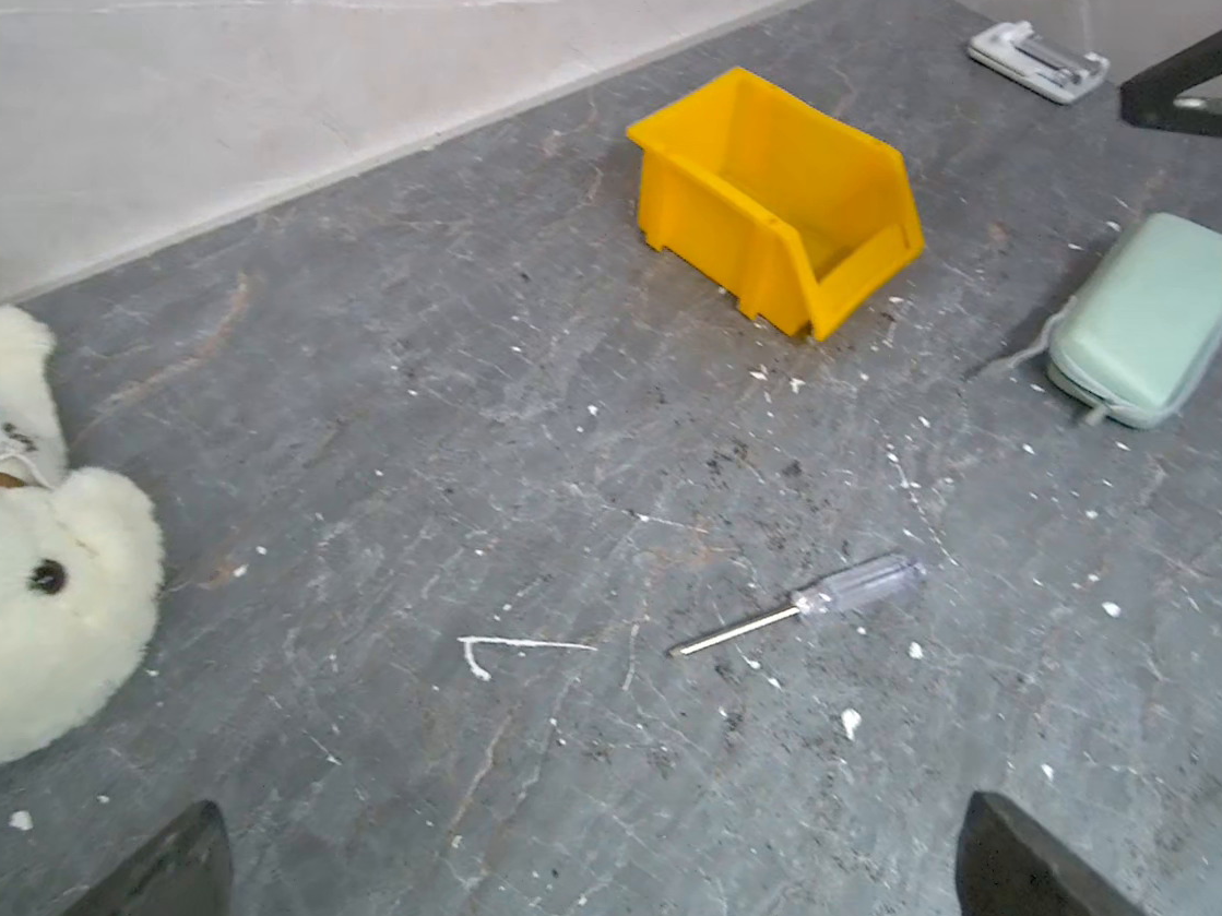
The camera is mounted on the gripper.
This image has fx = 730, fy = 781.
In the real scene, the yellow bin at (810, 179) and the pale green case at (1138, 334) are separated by 22.6 cm, point to point.
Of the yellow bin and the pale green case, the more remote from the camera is the yellow bin.
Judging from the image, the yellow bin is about 19.1 cm long.
